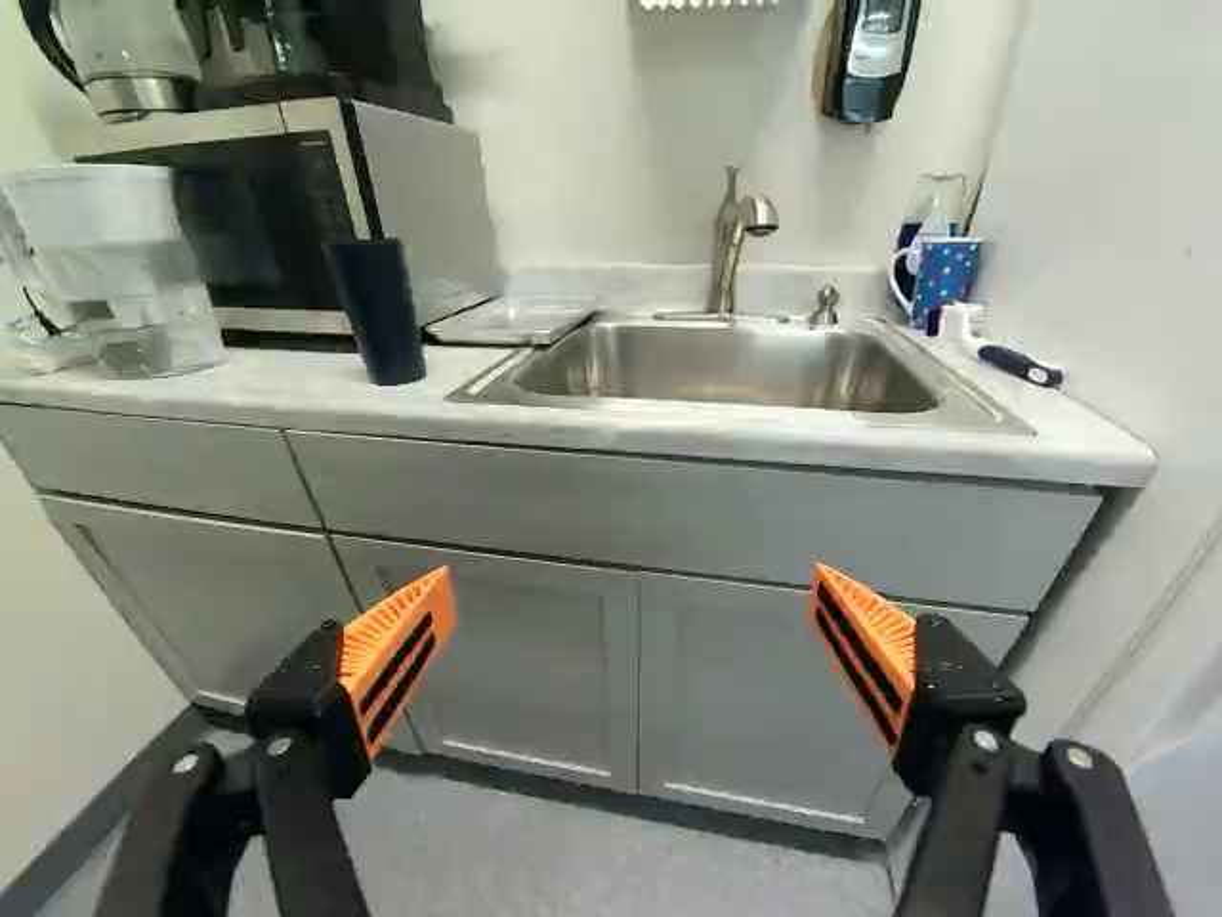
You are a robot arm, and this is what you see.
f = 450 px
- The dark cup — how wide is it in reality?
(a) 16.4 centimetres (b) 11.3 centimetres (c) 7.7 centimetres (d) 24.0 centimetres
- c
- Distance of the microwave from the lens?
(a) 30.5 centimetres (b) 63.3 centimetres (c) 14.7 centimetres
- b
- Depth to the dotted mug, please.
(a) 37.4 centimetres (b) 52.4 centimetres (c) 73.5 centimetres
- c
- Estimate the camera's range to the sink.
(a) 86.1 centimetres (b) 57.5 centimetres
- a
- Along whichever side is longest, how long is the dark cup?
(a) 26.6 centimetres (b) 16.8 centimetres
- b
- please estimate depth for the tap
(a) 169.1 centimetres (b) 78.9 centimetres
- b
